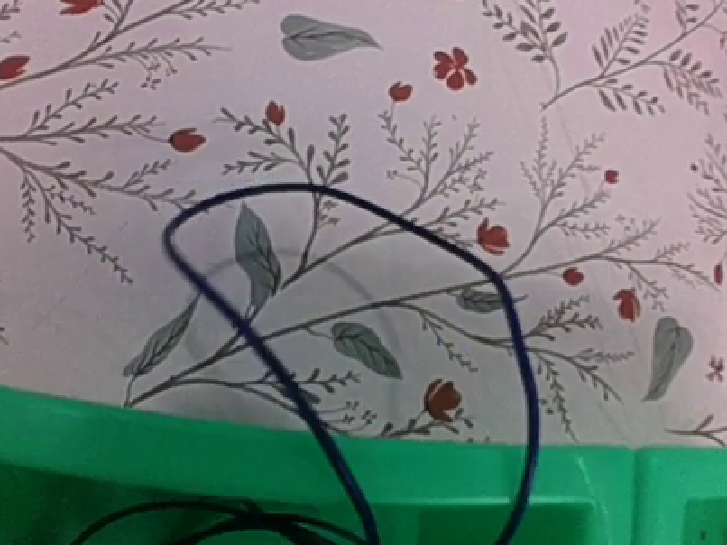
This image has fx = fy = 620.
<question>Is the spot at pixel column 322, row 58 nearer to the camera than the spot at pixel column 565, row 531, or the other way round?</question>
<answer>spot at pixel column 565, row 531</answer>
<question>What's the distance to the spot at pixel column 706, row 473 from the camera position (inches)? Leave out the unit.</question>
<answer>4</answer>
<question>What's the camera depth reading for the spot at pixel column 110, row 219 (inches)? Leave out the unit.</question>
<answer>6</answer>
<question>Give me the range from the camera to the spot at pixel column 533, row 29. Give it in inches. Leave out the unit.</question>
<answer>8</answer>
